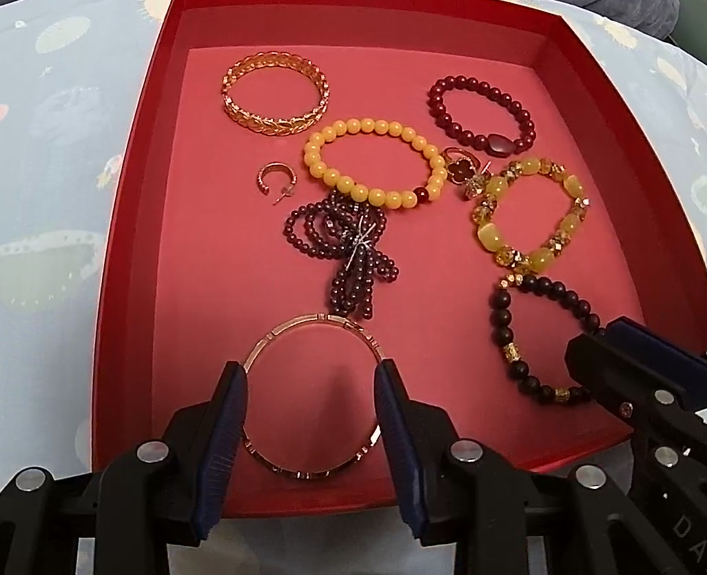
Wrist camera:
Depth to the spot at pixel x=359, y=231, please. 175 mm, roughly.
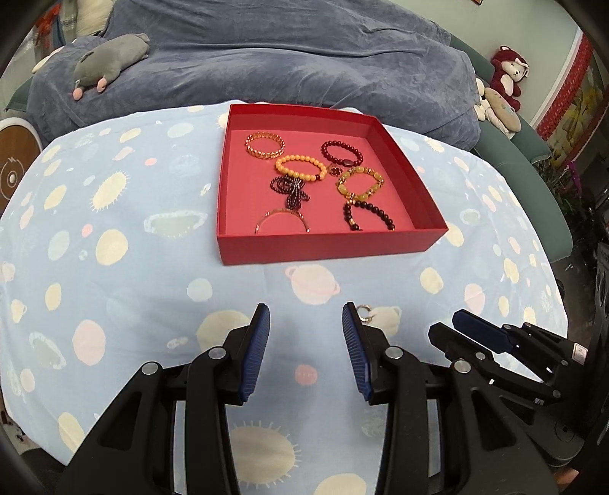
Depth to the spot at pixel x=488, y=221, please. 352 mm, roughly.
